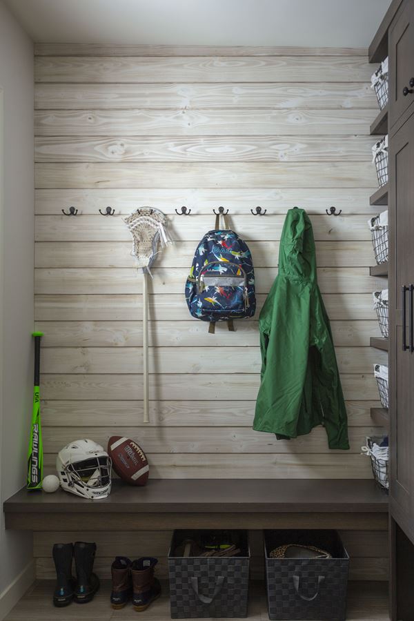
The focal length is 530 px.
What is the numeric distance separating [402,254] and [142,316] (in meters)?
1.26

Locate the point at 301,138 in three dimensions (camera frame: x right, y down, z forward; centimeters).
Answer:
(47, -86, 264)

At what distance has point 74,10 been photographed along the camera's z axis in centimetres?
234

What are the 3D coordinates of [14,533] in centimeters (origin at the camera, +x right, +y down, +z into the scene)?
(-88, 102, 240)

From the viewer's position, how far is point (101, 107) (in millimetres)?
2654

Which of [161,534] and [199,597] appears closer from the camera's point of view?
[199,597]

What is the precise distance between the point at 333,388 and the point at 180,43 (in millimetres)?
1861

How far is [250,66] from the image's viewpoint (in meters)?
2.64

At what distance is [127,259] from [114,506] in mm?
1166

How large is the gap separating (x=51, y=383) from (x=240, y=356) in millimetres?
962

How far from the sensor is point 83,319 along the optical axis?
8.72ft

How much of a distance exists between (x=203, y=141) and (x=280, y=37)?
61 cm

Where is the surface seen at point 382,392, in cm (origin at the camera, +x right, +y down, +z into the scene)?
(81, 38, 244)

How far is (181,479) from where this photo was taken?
2611 millimetres

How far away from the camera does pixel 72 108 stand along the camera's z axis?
265 centimetres

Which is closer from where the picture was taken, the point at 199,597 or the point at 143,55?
the point at 199,597

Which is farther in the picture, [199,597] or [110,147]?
[110,147]

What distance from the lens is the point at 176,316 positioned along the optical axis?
264 cm

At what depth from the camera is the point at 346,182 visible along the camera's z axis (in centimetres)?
263

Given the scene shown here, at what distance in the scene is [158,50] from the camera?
2.65 metres

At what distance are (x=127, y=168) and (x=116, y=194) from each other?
0.14 metres
